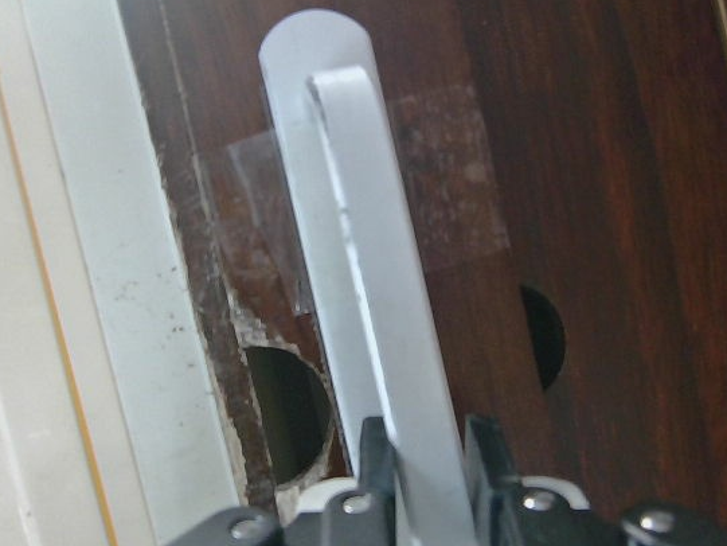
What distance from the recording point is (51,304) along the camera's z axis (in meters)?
0.189

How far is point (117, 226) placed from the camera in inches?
7.52

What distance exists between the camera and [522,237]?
200 mm

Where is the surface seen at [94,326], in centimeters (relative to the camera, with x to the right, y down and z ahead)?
(-8.0, 1.6, 19.0)

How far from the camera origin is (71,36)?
0.190 m

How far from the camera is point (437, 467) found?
133mm

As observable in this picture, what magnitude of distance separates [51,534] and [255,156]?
127 millimetres

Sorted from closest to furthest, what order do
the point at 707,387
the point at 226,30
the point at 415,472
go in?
the point at 415,472 < the point at 226,30 < the point at 707,387

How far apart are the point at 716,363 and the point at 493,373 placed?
0.087 m

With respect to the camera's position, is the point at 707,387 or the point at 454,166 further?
the point at 707,387

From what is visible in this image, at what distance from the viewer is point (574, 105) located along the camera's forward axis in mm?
203

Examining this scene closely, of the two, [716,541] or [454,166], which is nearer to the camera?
[716,541]

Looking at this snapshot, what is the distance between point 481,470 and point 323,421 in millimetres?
75

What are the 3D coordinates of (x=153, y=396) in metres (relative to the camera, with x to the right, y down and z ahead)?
(-0.063, 0.037, 0.191)

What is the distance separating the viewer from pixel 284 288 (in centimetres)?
18.7

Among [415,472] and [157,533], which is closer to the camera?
[415,472]

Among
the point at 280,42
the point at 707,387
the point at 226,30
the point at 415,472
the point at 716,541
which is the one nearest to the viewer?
the point at 716,541

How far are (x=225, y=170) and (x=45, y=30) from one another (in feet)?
0.223

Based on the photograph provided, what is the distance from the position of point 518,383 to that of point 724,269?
0.293 ft

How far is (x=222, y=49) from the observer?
18.6cm

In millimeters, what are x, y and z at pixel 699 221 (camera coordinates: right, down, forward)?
(112, -17, 207)

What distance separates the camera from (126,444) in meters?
0.190

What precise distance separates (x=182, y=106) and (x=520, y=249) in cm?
11.2
